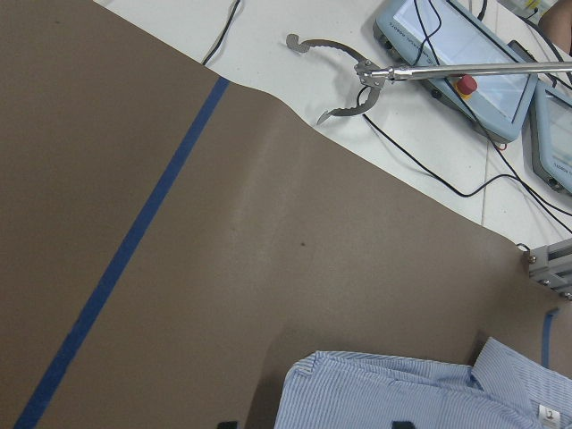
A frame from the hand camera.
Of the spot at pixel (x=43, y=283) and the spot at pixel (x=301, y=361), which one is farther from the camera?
spot at pixel (x=301, y=361)
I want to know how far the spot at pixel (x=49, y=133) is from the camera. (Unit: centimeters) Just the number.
29.4
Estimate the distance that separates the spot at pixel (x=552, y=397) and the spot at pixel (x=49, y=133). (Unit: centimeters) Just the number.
48.8
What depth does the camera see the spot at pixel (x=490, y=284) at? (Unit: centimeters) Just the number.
41.5
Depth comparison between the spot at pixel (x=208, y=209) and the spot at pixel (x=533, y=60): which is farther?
spot at pixel (x=533, y=60)
